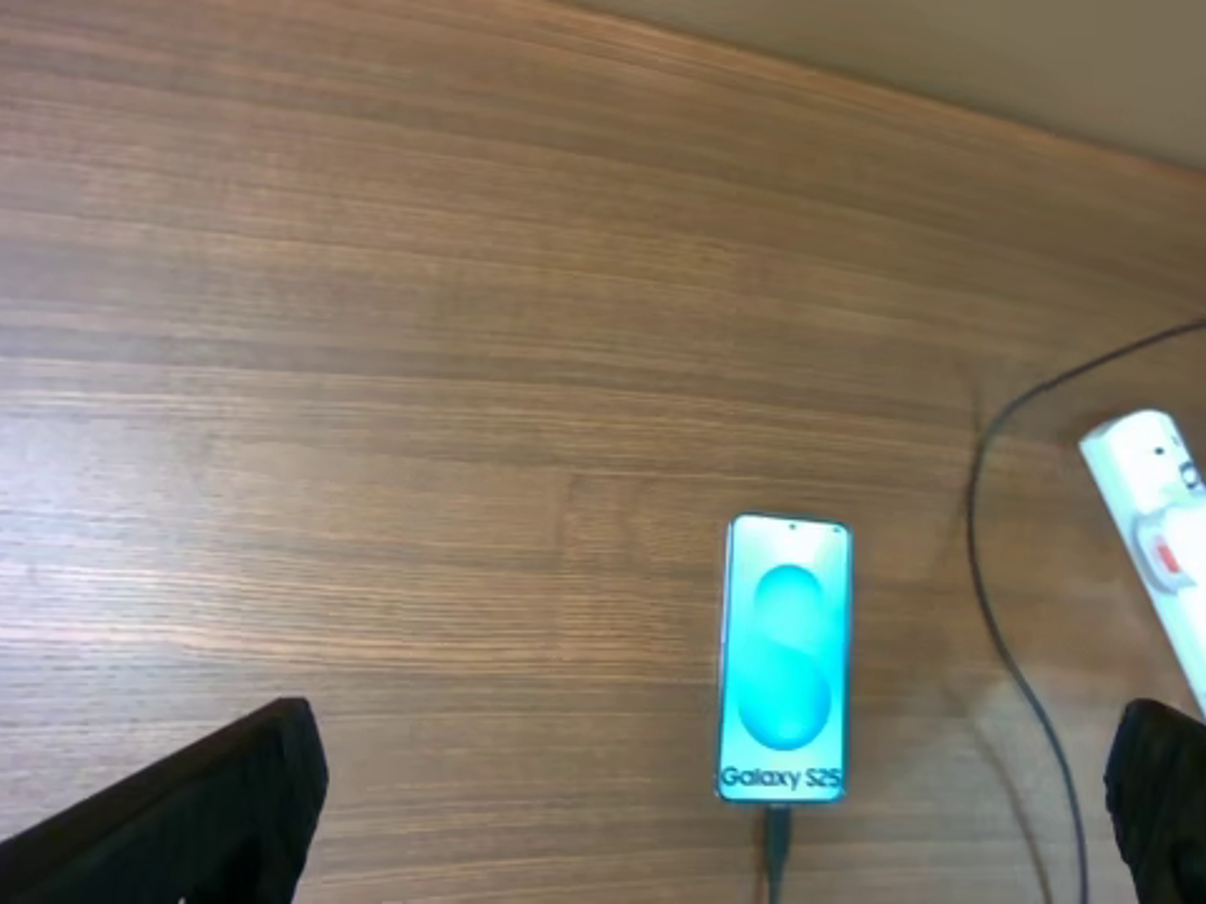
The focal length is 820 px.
Q1. After a horizontal flip of the image, would the white adapter sit on the left side of the phone?
A1. Yes.

Q2. If a robot correctly reported which side of the white adapter the phone is on, what did it report, right or left?
A2. Left.

